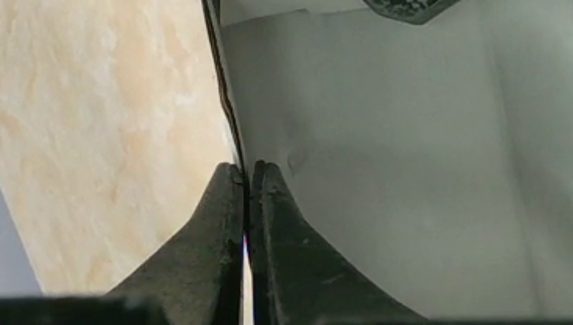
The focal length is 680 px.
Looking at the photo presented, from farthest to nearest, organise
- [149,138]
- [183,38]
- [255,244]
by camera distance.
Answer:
[149,138], [183,38], [255,244]

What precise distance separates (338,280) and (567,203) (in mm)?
106

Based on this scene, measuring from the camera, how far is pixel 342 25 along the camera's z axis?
16.6cm

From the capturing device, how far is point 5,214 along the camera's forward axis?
2.224 feet

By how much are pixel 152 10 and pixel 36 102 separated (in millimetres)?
215

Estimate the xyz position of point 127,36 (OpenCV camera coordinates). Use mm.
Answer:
(-85, -67, 352)

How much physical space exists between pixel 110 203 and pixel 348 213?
0.29 m

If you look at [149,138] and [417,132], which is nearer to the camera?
[417,132]

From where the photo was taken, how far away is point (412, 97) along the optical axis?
0.18 metres

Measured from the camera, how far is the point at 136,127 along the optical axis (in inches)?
14.64

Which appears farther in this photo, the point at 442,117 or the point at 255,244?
the point at 442,117

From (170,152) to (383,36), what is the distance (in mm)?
198

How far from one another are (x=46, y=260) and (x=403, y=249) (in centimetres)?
46.6

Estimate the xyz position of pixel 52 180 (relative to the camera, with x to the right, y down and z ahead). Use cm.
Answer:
(-18.1, 1.3, 51.6)

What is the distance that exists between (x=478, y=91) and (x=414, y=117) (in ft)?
0.06

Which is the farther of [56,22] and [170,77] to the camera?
[56,22]

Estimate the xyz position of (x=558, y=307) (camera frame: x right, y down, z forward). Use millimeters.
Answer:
(71, 37, 184)

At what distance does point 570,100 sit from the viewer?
6.42 inches

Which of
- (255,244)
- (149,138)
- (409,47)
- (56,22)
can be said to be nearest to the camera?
(255,244)

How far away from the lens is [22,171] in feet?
1.88

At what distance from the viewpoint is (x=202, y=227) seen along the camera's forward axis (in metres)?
0.11

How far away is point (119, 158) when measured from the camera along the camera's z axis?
1.319 feet

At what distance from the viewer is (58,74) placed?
17.54 inches
